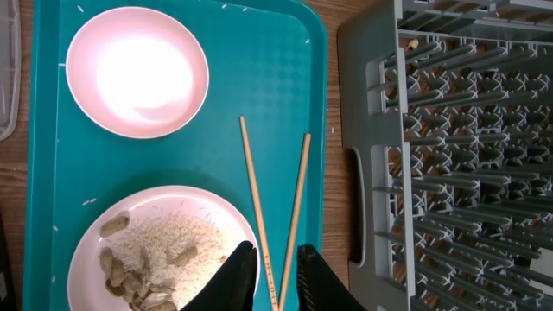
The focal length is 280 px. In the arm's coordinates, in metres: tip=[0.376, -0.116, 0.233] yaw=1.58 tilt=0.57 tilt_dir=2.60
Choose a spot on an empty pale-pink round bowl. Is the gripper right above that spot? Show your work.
Empty pale-pink round bowl: pixel (136, 71)
Where the gripper would land: (209, 188)
Offset right in the picture ≈ -0.076 m
Offset up in the picture ≈ 0.122 m
Picture right, in the arm's axes = (cos(yaw), sin(yaw)) = (cos(1.58), sin(1.58)) = (-0.009, 1.000)
Picture up, in the arm's axes = (-sin(yaw), cos(yaw)) = (-1.000, -0.009)
Move = offset right × picture right + offset up × picture up = -0.076 × (-0.009, 1.000) + 0.122 × (-1.000, -0.009) = (-0.121, -0.077) m
Target = tip + move = (0.376, -0.116) + (-0.121, -0.077) = (0.255, -0.193) m
Distance to move = √((-0.121)² + (-0.077)²) = 0.143 m
Lined up (within 0.02 m)? 0.143 ≥ 0.02, so no
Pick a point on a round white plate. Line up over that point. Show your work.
Round white plate: pixel (165, 195)
Where the gripper would land: (209, 188)
Offset right in the picture ≈ -0.046 m
Offset up in the picture ≈ -0.007 m
Picture right, in the arm's axes = (cos(yaw), sin(yaw)) = (cos(1.58), sin(1.58)) = (-0.009, 1.000)
Picture up, in the arm's axes = (-sin(yaw), cos(yaw)) = (-1.000, -0.009)
Move = offset right × picture right + offset up × picture up = -0.046 × (-0.009, 1.000) + (-0.007) × (-1.000, -0.009) = (0.007, -0.046) m
Target = tip + move = (0.376, -0.116) + (0.007, -0.046) = (0.383, -0.162) m
Distance to move = √(0.007² + (-0.046)²) = 0.047 m
Lined up already (within 0.02 m)? 0.047 ≥ 0.02, so no
